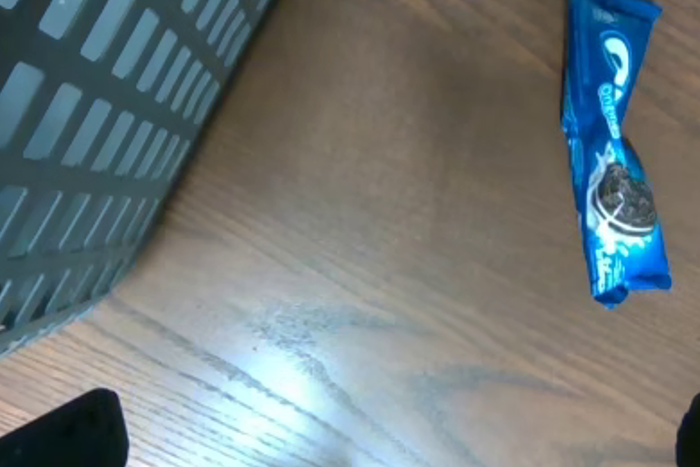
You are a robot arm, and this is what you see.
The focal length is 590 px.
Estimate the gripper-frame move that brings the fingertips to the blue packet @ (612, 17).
right: 12.9 cm, up: 2.7 cm and forward: 29.8 cm
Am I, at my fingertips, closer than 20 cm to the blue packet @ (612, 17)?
no
